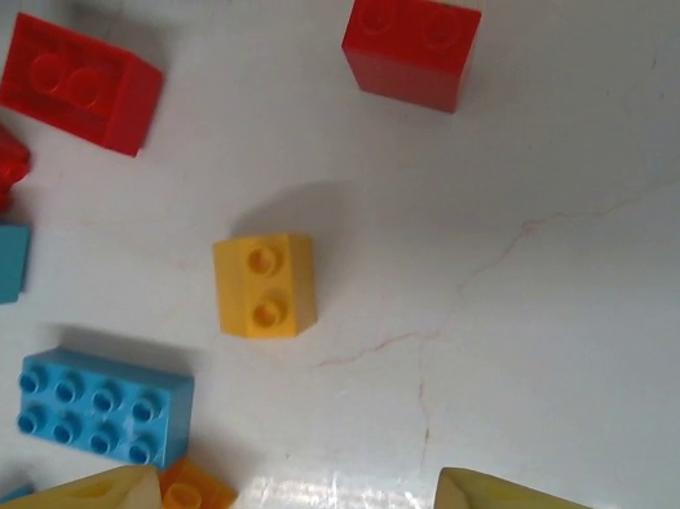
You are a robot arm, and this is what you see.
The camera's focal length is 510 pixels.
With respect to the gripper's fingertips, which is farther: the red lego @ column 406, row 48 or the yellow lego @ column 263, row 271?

The red lego.

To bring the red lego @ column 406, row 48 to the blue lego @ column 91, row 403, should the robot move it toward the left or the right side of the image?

Left.

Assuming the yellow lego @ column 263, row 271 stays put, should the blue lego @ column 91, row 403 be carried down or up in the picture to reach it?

Up.

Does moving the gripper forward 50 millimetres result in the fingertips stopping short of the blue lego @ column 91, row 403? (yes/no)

Yes.

